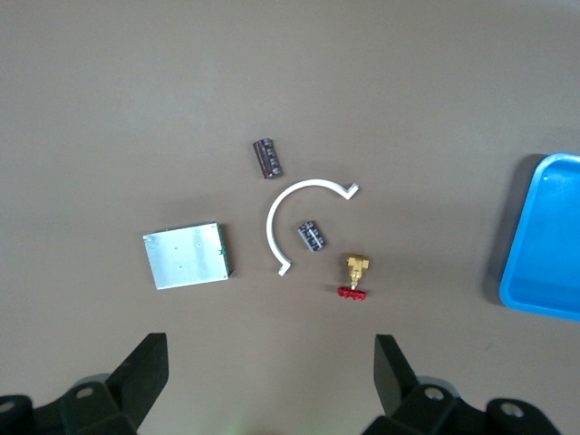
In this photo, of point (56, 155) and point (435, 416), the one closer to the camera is point (435, 416).
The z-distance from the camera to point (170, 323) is 65.9cm.
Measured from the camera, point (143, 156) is 60.3cm away.
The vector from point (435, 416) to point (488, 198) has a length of 57.6cm.
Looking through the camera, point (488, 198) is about 58.4cm away.
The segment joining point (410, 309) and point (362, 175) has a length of 25.7cm.
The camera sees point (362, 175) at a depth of 58.9cm.
